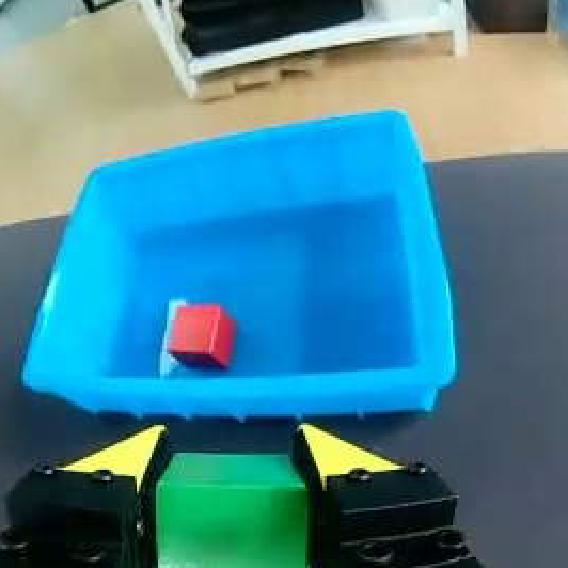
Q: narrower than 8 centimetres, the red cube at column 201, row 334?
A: Yes.
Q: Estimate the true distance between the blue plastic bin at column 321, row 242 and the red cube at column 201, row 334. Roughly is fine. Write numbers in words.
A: Ten centimetres.
